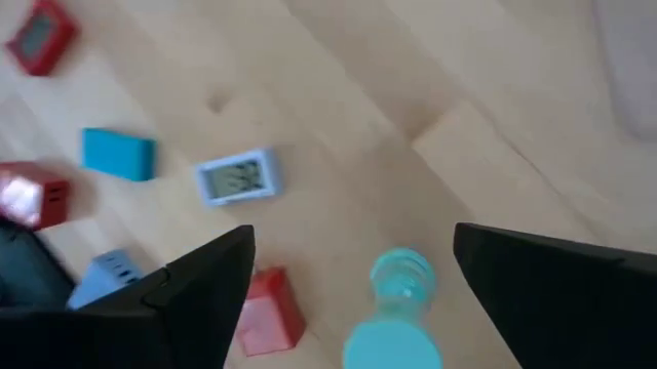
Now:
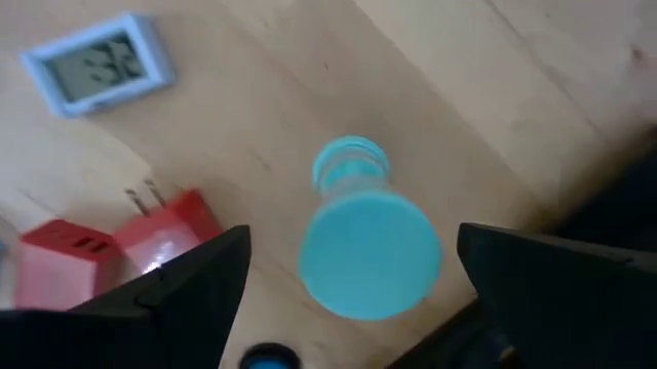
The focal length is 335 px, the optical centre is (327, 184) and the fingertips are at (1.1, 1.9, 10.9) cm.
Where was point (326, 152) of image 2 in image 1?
[383, 258]
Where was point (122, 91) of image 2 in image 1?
[247, 195]
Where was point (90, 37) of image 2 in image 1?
[235, 160]
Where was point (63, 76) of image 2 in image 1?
[213, 181]
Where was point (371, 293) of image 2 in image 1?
out of view
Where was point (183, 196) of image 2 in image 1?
[273, 273]
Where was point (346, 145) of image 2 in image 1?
[398, 257]
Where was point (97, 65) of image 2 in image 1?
[234, 176]
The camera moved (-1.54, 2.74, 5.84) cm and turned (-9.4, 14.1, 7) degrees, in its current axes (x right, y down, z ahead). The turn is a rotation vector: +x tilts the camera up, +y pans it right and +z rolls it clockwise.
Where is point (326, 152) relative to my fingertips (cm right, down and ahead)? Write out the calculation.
In image 1: (383, 258)
Lens distortion: small
Without the rotation = (383, 258) rotated by (9.4, -14.1, -7) degrees = (305, 199)
Disparity in y = 199 - 152 = 47 px
Pixels from centre = 199 - 184 = 15 px
Depth = (focal length · move down - pixels from centre · move ahead) / disparity = (335 · 2.74 - 15 · 5.84) / 47 = (917.9 - 87.6) / 47 = 830.3 / 47 = 17.7 cm
Right of the camera = (x - centre x) · depth / focal length = (326 - 327) · 17.7 / 335 = -0.1 cm
Down from the camera = (y - centre y) · depth / focal length = (152 - 184) · 17.7 / 335 = -1.7 cm
From the fingertips = (right, down, depth) - fingertips = (-0.1, -1.7, 17.7) - (1.1, 1.9, 10.9) = (-1.2, -3.6, 6.8) cm
Between the fingers? no
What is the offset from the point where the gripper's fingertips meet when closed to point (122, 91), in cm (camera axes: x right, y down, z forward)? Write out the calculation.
In image 1: (247, 195)
Lens distortion: small
Without the rotation = (247, 195) rotated by (9.4, -14.1, -7) degrees = (150, 154)
Disparity in y = 154 - 91 = 63 px
Pixels from centre = 154 - 184 = -30 px
Depth = (focal length · move down - pixels from centre · move ahead) / disparity = (335 · 2.74 - (-30) · 5.84) / 63 = (917.9 - (-175.2)) / 63 = 1093.1 / 63 = 17.4 cm
Right of the camera = (x - centre x) · depth / focal length = (122 - 327) · 17.4 / 335 = -10.6 cm
Down from the camera = (y - centre y) · depth / focal length = (91 - 184) · 17.4 / 335 = -4.8 cm
From the fingertips = (right, down, depth) - fingertips = (-10.6, -4.8, 17.4) - (1.1, 1.9, 10.9) = (-11.7, -6.7, 6.5) cm
Between the fingers? no
